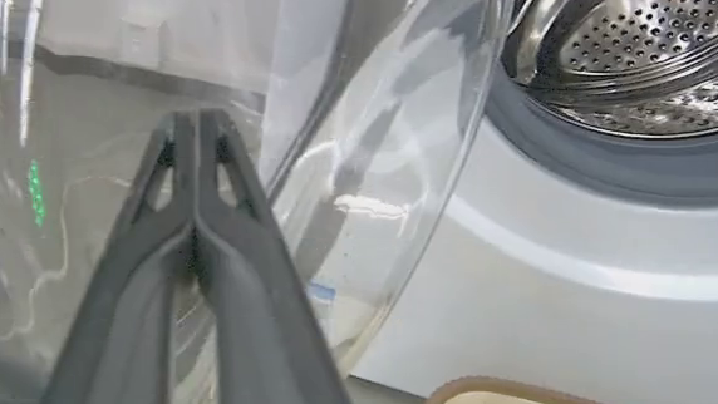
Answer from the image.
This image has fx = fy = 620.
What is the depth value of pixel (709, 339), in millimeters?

About 613 mm.

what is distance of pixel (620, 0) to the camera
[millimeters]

Maybe 822 mm.

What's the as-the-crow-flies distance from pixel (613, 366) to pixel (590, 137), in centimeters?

About 22 cm.

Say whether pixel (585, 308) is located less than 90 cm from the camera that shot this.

yes

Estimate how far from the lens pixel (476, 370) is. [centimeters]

Maybe 68 cm.

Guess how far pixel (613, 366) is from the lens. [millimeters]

It's 650 mm away.

